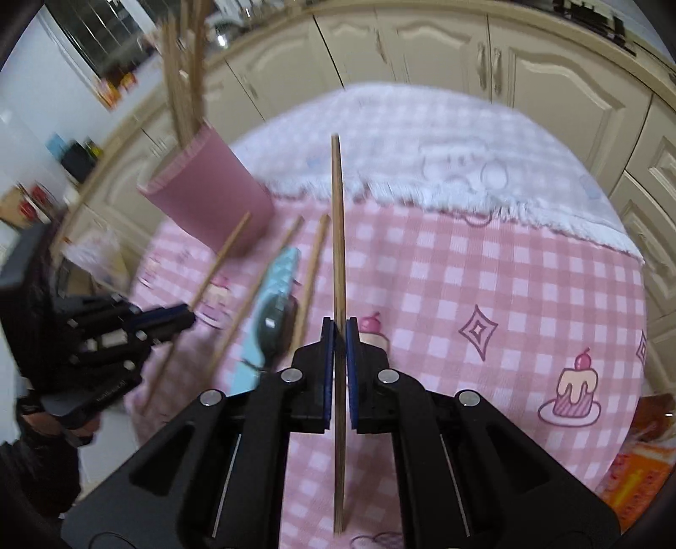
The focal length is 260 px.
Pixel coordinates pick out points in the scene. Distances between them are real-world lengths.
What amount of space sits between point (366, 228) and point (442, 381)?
4.95 inches

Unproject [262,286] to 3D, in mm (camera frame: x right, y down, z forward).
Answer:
(-65, 22, 210)

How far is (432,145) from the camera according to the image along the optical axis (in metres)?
0.218

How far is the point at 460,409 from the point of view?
0.061 meters

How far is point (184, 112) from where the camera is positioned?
16.5 cm

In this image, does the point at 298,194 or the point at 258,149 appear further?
the point at 258,149

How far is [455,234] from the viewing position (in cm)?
17.6

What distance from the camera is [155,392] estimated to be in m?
0.199

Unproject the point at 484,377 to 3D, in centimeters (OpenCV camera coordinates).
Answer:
(8.6, 7.0, 12.8)

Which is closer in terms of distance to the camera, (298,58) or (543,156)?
(543,156)

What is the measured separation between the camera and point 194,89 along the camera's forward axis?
0.523 ft

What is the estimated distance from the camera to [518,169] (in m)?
0.177

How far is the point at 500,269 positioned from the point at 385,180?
0.119m

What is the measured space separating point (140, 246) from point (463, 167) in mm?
1375

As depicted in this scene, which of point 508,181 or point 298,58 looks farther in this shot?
point 298,58

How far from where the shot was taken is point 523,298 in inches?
5.48

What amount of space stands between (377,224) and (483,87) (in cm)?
64.3
